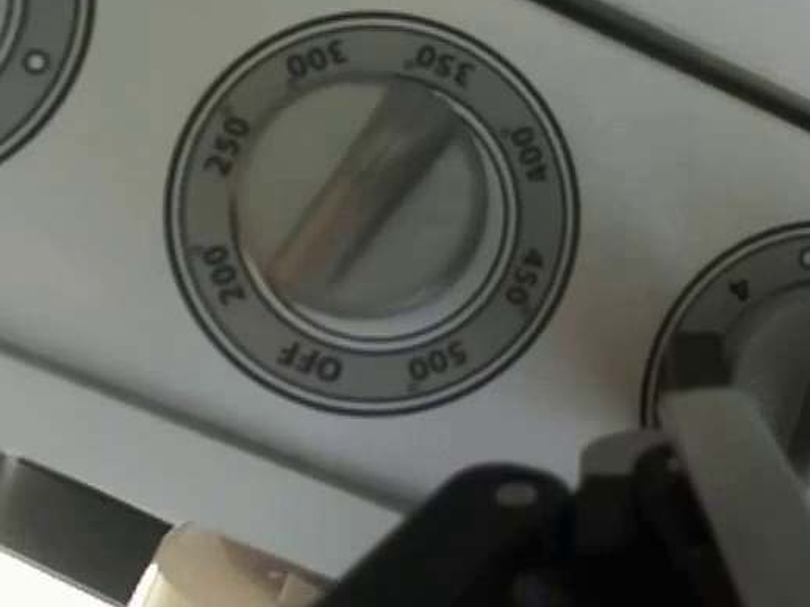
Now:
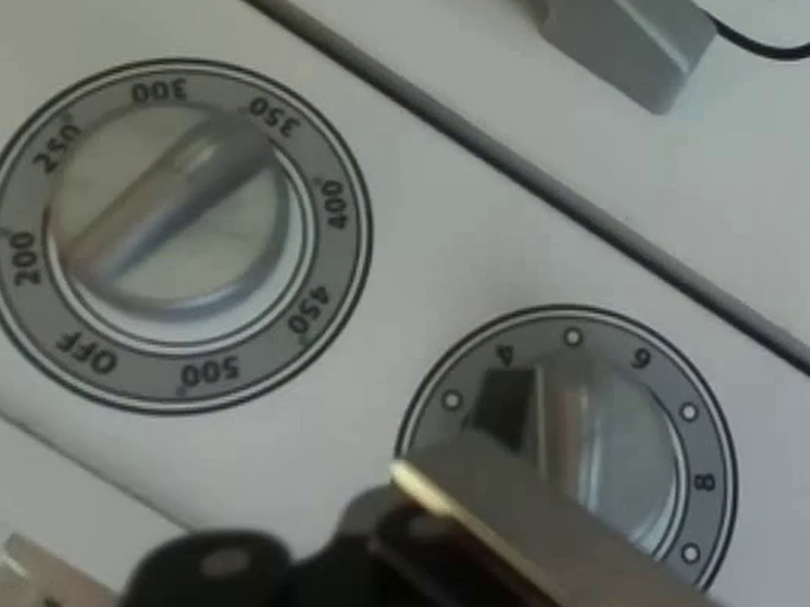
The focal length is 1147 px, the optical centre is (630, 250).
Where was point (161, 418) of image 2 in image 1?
[397, 417]
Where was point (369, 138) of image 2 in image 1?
[553, 69]
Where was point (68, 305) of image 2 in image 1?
[279, 317]
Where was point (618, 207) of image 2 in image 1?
out of view
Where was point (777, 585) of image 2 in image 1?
out of view
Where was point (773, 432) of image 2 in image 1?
out of view
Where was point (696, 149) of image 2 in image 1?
out of view
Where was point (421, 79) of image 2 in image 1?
out of view
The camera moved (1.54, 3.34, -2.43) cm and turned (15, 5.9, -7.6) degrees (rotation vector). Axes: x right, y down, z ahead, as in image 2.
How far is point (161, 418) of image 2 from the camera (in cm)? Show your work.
In image 1: (397, 417)
Lens distortion: small
Without the rotation = (397, 417) rotated by (-15, -5.9, 7.6) degrees = (204, 707)
Disparity in y = 707 − 418 = 289 px
Pixels from centre = 707 − 250 = 457 px
Depth = (focal length × move down − pixels from centre × move ahead) ÷ disparity = (1147 × 3.34 − 457 × (-2.43)) ÷ 289 = (3830.98 − (-1110.51)) ÷ 289 = 4941.49 ÷ 289 = 17.1 cm
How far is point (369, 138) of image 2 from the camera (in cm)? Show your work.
In image 1: (553, 69)
Lens distortion: small
Without the rotation = (553, 69) rotated by (-15, -5.9, 7.6) degrees = (439, 354)
Disparity in y = 354 − 138 = 216 px
Pixels from centre = 354 − 250 = 104 px
Depth = (focal length × move down − pixels from centre × move ahead) ÷ disparity = (1147 × 3.34 − 104 × (-2.43)) ÷ 216 = (3830.98 − (-252.72)) ÷ 216 = 4083.7 ÷ 216 = 18.9 cm
